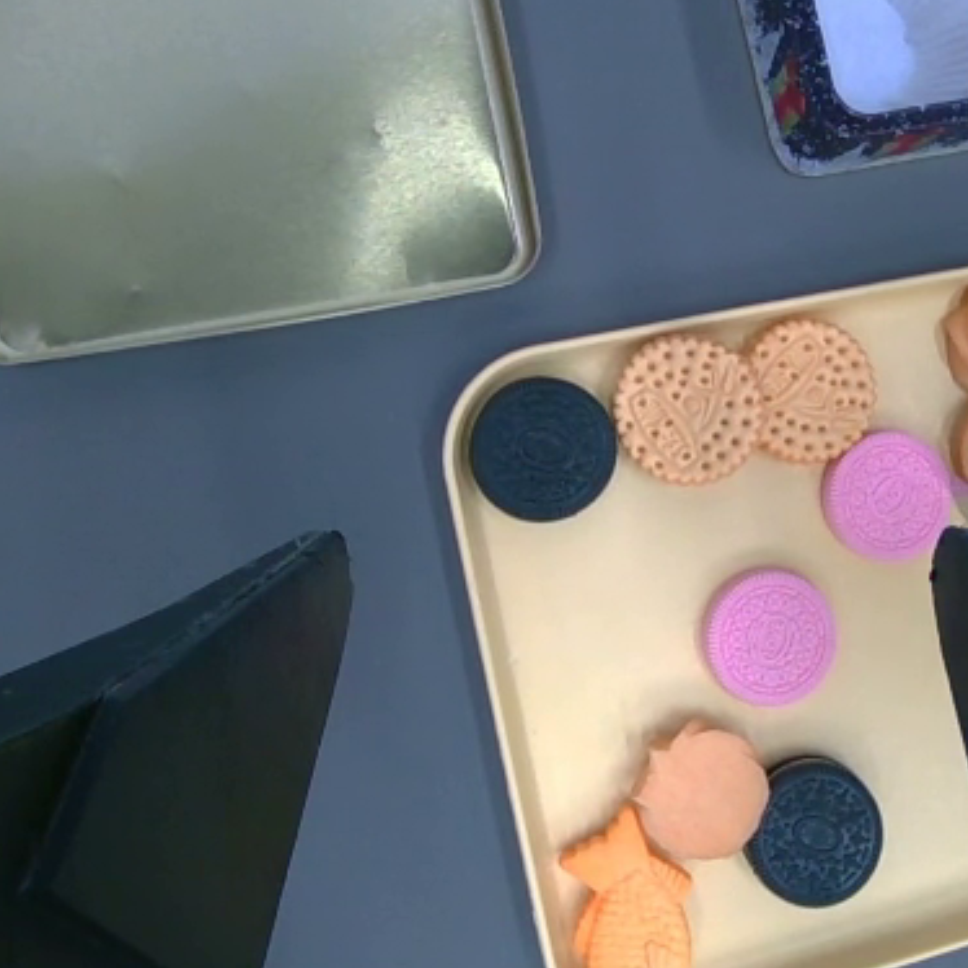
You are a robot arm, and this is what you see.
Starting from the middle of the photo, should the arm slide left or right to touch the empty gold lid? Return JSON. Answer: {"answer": "left"}
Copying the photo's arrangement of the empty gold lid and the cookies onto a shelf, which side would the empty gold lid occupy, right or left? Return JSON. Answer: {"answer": "left"}
